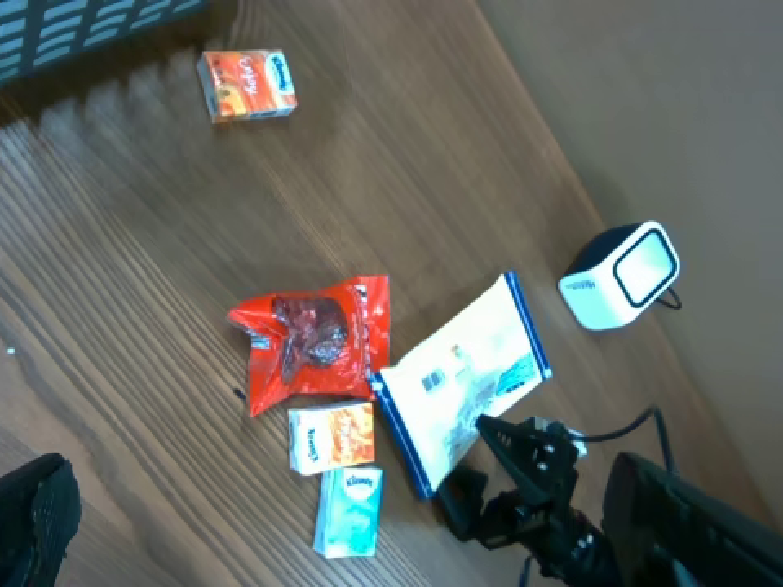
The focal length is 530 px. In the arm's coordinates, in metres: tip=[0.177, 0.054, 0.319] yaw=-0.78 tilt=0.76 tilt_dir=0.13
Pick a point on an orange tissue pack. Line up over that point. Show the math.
Orange tissue pack: pixel (245, 75)
Where the gripper would land: (107, 385)
Gap right in the image: about 0.088 m
Gap up in the image: about 0.253 m
Image right, in the arm's axes = (cos(yaw), sin(yaw)) = (cos(-0.78), sin(-0.78)) = (0.711, -0.703)
Image up, in the arm's axes = (-sin(yaw), cos(yaw)) = (0.703, 0.711)
Move = gap right * image right + gap up * image up = 0.088 * (0.711, -0.703) + 0.253 * (0.703, 0.711) = (0.240, 0.118) m
Goal = tip + move = (0.177, 0.054) + (0.240, 0.118) = (0.417, 0.172) m
Distance to move = sqrt(0.240^2 + 0.118^2) = 0.267 m
Lined up before the move (within 0.02 m)? 0.267 >= 0.02, so no
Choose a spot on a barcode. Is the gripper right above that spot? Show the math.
Barcode: pixel (436, 377)
Where the gripper would land: (107, 385)
Gap right in the image: about 0.303 m
Gap up in the image: about 0.004 m
Image right, in the arm's axes = (cos(yaw), sin(yaw)) = (cos(-0.78), sin(-0.78)) = (0.711, -0.703)
Image up, in the arm's axes = (-sin(yaw), cos(yaw)) = (0.703, 0.711)
Move = gap right * image right + gap up * image up = 0.303 * (0.711, -0.703) + 0.004 * (0.703, 0.711) = (0.218, -0.210) m
Goal = tip + move = (0.177, 0.054) + (0.218, -0.210) = (0.395, -0.156) m
Distance to move = sqrt(0.218^2 + (-0.210)^2) = 0.303 m
Lined up (within 0.02 m)? 0.303 >= 0.02, so no
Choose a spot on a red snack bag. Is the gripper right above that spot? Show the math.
Red snack bag: pixel (320, 333)
Where the gripper would land: (107, 385)
Gap right in the image: about 0.152 m
Gap up in the image: about 0.042 m
Image right, in the arm's axes = (cos(yaw), sin(yaw)) = (cos(-0.78), sin(-0.78)) = (0.711, -0.703)
Image up, in the arm's axes = (-sin(yaw), cos(yaw)) = (0.703, 0.711)
Move = gap right * image right + gap up * image up = 0.152 * (0.711, -0.703) + 0.042 * (0.703, 0.711) = (0.138, -0.077) m
Goal = tip + move = (0.177, 0.054) + (0.138, -0.077) = (0.315, -0.023) m
Distance to move = sqrt(0.138^2 + (-0.077)^2) = 0.158 m
Lined up (within 0.02 m)? 0.158 >= 0.02, so no
